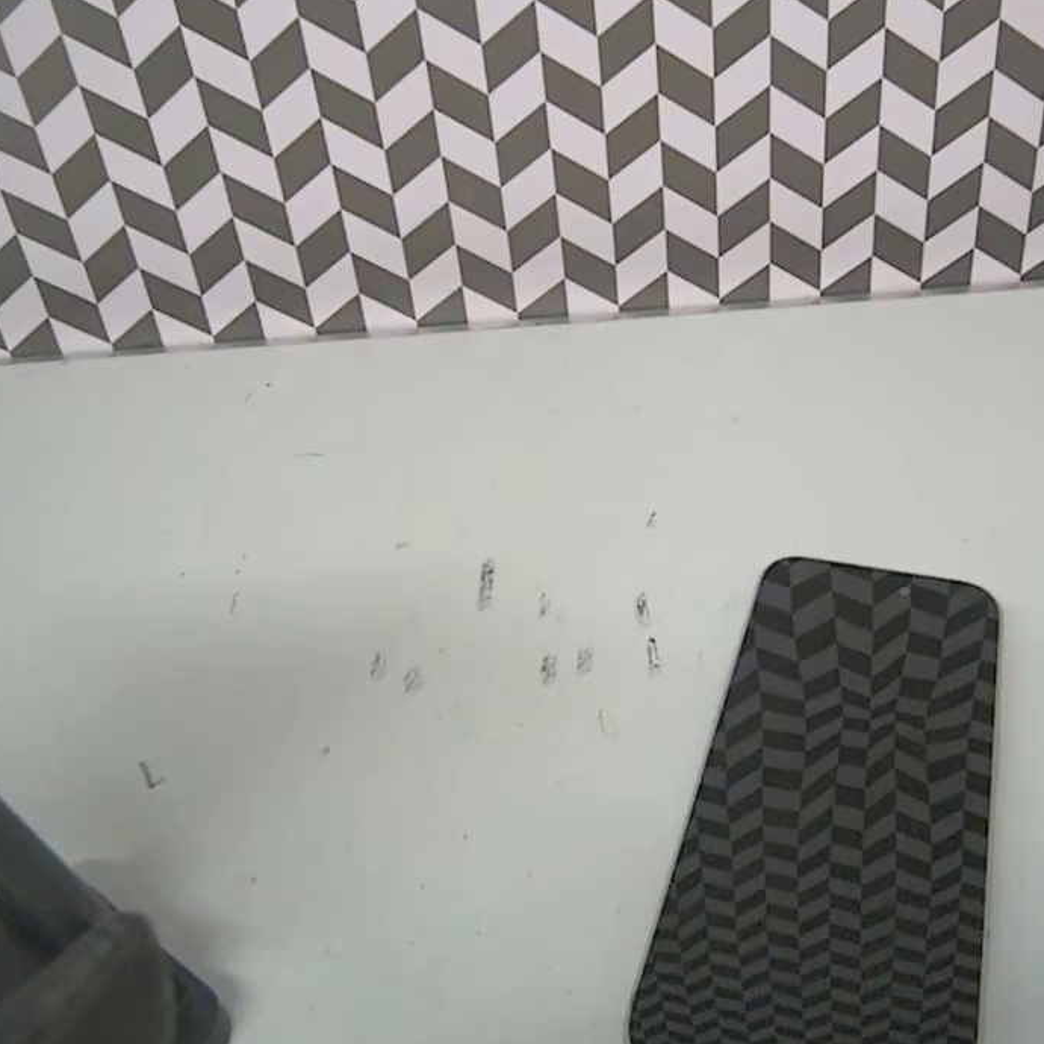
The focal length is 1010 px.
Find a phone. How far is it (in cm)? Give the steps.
Location: (805, 1009)
Edge pixels: (681, 839), (986, 887)
Apparent span = sqrt((986 - 681)^2 + (887 - 839)^2) = 309 px
True span ≈ 7.1 cm
Depth = focal length * true span / apparent span = 1010 * 7.1 / 309 = 23.2 cm
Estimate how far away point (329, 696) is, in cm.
30.1
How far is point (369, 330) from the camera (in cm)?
48.8
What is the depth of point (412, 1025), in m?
0.225
